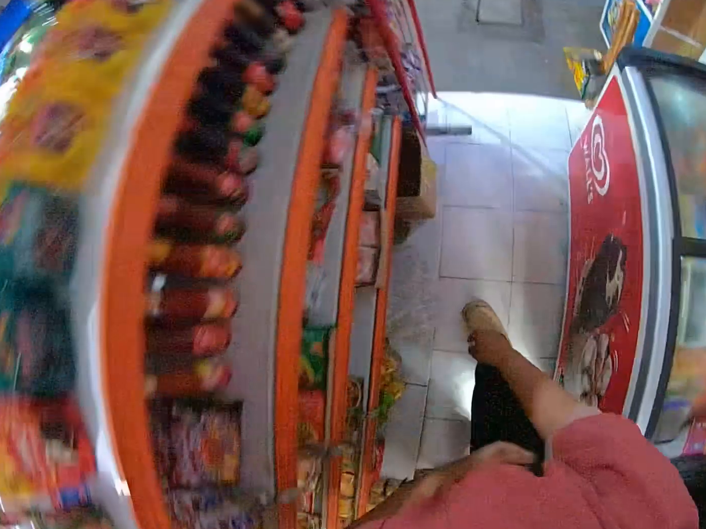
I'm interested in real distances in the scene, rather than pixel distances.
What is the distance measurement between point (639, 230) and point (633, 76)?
374 millimetres

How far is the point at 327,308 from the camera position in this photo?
0.57 metres

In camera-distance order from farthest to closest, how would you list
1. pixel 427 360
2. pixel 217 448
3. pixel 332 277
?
pixel 427 360 → pixel 332 277 → pixel 217 448

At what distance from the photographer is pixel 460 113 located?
1.26m

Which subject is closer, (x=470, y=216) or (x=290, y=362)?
(x=290, y=362)

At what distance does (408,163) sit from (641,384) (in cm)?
86.3

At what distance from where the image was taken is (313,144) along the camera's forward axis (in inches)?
17.42

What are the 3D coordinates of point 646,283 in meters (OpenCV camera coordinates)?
(0.567, 0.037, 0.404)

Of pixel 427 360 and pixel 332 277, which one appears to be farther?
pixel 427 360

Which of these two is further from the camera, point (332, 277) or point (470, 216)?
point (470, 216)

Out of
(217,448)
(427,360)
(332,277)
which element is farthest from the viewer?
(427,360)

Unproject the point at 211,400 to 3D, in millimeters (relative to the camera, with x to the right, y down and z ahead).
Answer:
(-204, 190, 378)

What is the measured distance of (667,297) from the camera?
339mm

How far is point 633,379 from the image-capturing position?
38.8 cm

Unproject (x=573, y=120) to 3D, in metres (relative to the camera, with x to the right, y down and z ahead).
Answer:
(1.038, -0.699, 1.095)

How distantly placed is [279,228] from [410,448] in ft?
3.75

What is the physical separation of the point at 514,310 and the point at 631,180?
29.24 inches

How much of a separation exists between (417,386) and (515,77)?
69.62 inches

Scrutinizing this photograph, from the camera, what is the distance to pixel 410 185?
0.93m

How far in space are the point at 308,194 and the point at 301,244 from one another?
2.90 inches

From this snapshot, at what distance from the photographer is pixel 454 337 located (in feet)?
3.88

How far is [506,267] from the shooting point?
1.15 meters

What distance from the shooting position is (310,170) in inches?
17.37
